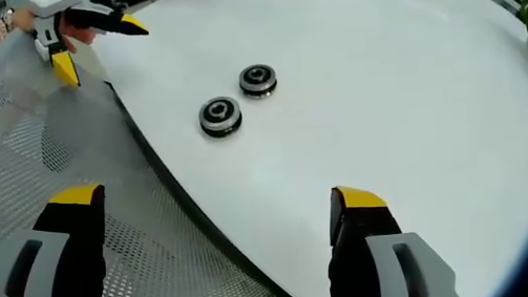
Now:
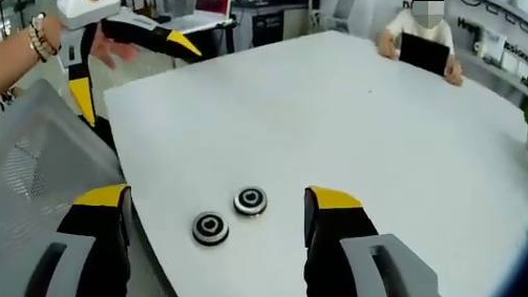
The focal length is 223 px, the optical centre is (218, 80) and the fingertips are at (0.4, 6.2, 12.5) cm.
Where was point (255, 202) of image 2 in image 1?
[263, 77]
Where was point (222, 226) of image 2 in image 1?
[232, 108]
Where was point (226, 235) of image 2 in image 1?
[238, 119]
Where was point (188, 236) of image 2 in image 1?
[196, 132]
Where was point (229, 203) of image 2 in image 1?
[234, 86]
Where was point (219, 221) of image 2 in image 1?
[229, 104]
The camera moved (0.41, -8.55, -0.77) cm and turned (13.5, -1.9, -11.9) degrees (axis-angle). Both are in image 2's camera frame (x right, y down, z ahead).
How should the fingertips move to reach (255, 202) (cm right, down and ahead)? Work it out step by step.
Same point in image 1: (263, 77)
Lens distortion: too large to triangulate
Estimated depth ≈ 24.4 cm
Right of the camera ≈ 4.6 cm
Down from the camera ≈ 15.1 cm
Offset = (right, down, depth) − fingertips = (4.6, 15.1, 24.4) − (0.4, 6.2, 12.5) = (4.2, 8.9, 11.9) cm
Is that point where the fingertips would close? no
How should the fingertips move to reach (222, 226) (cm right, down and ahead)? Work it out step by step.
Same point in image 1: (232, 108)
Lens distortion: too large to triangulate
Estimated depth ≈ 21.6 cm
Right of the camera ≈ 0.4 cm
Down from the camera ≈ 16.7 cm
Offset = (right, down, depth) − fingertips = (0.4, 16.7, 21.6) − (0.4, 6.2, 12.5) = (0.0, 10.5, 9.1) cm
Is that point where the fingertips would close? no
